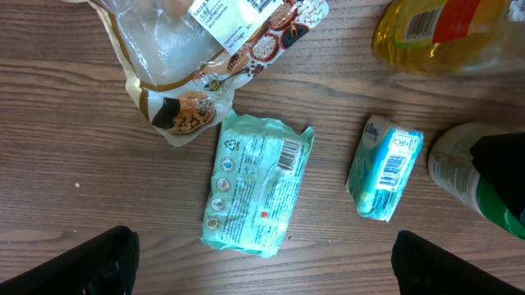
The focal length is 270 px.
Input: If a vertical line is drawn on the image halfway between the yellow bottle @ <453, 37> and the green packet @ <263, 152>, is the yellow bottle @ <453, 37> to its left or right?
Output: right
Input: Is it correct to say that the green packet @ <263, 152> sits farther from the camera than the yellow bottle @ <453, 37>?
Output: yes
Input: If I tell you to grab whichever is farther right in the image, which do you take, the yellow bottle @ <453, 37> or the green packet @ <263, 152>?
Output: the yellow bottle
